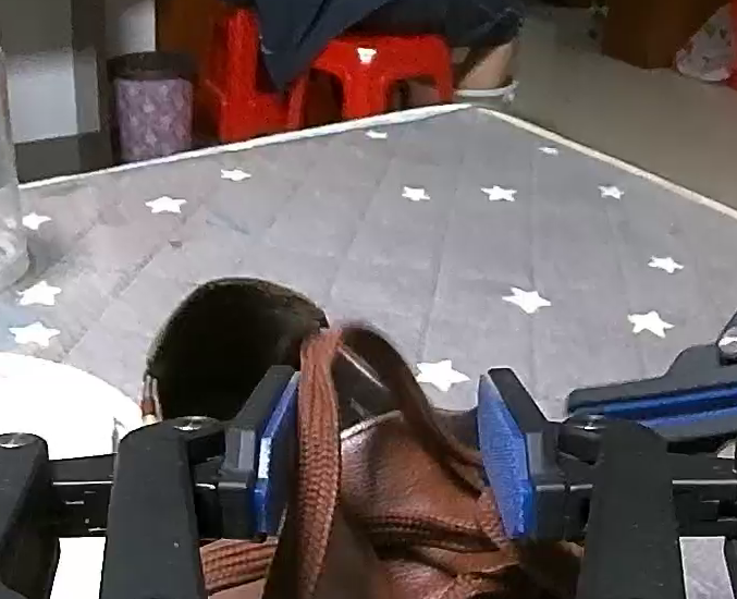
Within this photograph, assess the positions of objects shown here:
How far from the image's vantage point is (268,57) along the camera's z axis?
2004 millimetres

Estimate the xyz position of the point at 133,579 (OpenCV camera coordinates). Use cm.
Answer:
(-2.2, 2.6, 7.0)

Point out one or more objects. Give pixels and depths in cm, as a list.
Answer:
- starred table [505, 218]: 52.5 cm

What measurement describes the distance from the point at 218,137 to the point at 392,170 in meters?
1.760

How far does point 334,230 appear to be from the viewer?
49.6cm

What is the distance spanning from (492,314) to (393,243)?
0.093 metres

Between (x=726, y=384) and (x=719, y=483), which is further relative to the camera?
(x=726, y=384)

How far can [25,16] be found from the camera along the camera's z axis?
1.974 metres

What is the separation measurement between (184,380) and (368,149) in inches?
15.80

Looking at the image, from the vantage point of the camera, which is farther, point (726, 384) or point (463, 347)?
point (463, 347)

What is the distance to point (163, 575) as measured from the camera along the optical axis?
0.071 meters

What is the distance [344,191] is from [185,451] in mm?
464

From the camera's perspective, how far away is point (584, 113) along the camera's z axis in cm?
288.0

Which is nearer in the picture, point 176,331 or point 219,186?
point 176,331

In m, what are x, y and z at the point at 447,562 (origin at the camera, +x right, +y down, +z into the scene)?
(0.016, 0.055, 0.164)

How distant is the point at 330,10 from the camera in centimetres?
177.8

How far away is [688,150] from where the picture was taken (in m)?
2.603

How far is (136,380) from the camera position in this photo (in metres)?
0.355
